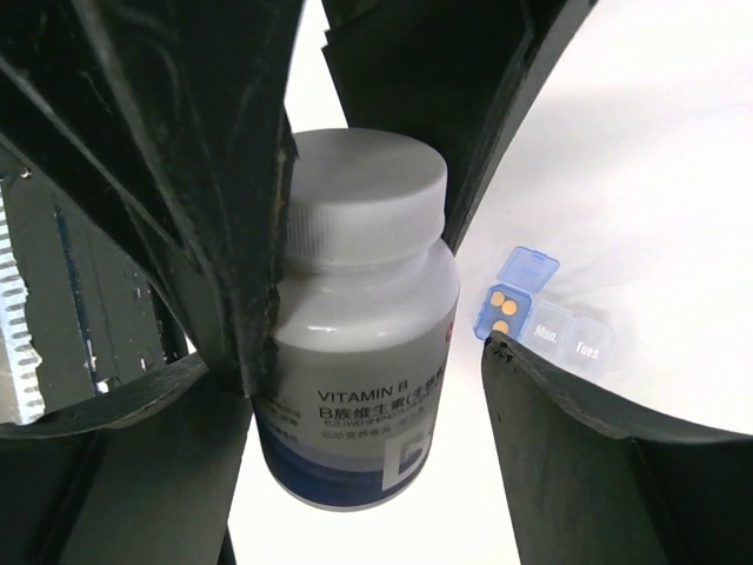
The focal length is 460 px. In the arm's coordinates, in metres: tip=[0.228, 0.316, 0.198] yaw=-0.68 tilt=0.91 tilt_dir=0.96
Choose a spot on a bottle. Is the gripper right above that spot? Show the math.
Bottle: pixel (348, 400)
Where the gripper would land: (369, 337)
Offset right in the image ≈ 0.001 m
Offset up in the image ≈ -0.008 m
Image right, in the arm's axes = (cos(yaw), sin(yaw)) = (cos(-0.68), sin(-0.68)) = (0.778, -0.629)
Image up, in the arm's axes = (-sin(yaw), cos(yaw)) = (0.629, 0.778)
Move = offset right × image right + offset up × image up = 0.001 × (0.778, -0.629) + (-0.008) × (0.629, 0.778) = (-0.004, -0.007) m
Target = tip + move = (0.228, 0.316) + (-0.004, -0.007) = (0.224, 0.309) m
Distance to move = √((-0.004)² + (-0.007)²) = 0.008 m
Lined up (within 0.02 m)? 0.008 < 0.02, so yes
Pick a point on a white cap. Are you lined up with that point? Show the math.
White cap: pixel (367, 191)
Where the gripper would land: (369, 337)
Offset right in the image ≈ 0.007 m
Offset up in the image ≈ 0.030 m
Image right, in the arm's axes = (cos(yaw), sin(yaw)) = (cos(-0.68), sin(-0.68)) = (0.778, -0.629)
Image up, in the arm's axes = (-sin(yaw), cos(yaw)) = (0.629, 0.778)
Move = offset right × image right + offset up × image up = 0.007 × (0.778, -0.629) + 0.030 × (0.629, 0.778) = (0.024, 0.019) m
Target = tip + move = (0.228, 0.316) + (0.024, 0.019) = (0.252, 0.335) m
Distance to move = √(0.024² + 0.019²) = 0.031 m
Lined up (within 0.02 m)? 0.031 ≥ 0.02, so no
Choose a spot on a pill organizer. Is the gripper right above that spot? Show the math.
Pill organizer: pixel (573, 341)
Where the gripper would land: (369, 337)
Offset right in the image ≈ 0.116 m
Offset up in the image ≈ -0.015 m
Image right, in the arm's axes = (cos(yaw), sin(yaw)) = (cos(-0.68), sin(-0.68)) = (0.778, -0.629)
Image up, in the arm's axes = (-sin(yaw), cos(yaw)) = (0.629, 0.778)
Move = offset right × image right + offset up × image up = 0.116 × (0.778, -0.629) + (-0.015) × (0.629, 0.778) = (0.081, -0.085) m
Target = tip + move = (0.228, 0.316) + (0.081, -0.085) = (0.309, 0.231) m
Distance to move = √(0.081² + (-0.085)²) = 0.117 m
Lined up (within 0.02 m)? 0.117 ≥ 0.02, so no
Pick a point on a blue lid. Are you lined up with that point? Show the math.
Blue lid: pixel (530, 270)
Where the gripper would land: (369, 337)
Offset right in the image ≈ 0.084 m
Offset up in the image ≈ 0.030 m
Image right, in the arm's axes = (cos(yaw), sin(yaw)) = (cos(-0.68), sin(-0.68)) = (0.778, -0.629)
Image up, in the arm's axes = (-sin(yaw), cos(yaw)) = (0.629, 0.778)
Move = offset right × image right + offset up × image up = 0.084 × (0.778, -0.629) + 0.030 × (0.629, 0.778) = (0.084, -0.029) m
Target = tip + move = (0.228, 0.316) + (0.084, -0.029) = (0.312, 0.287) m
Distance to move = √(0.084² + (-0.029)²) = 0.089 m
Lined up (within 0.02 m)? 0.089 ≥ 0.02, so no
